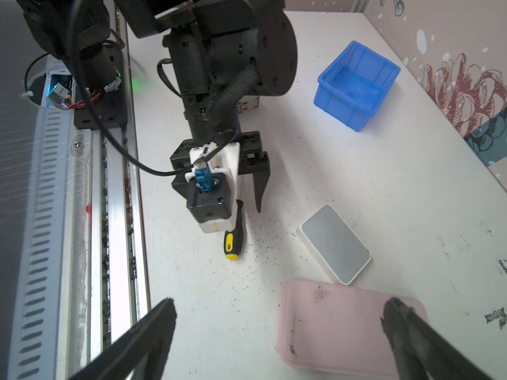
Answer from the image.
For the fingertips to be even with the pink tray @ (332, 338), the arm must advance 0.094 m.
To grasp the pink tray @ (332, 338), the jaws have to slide right.
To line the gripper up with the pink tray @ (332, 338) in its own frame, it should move 0.061 m right and 0.180 m down.
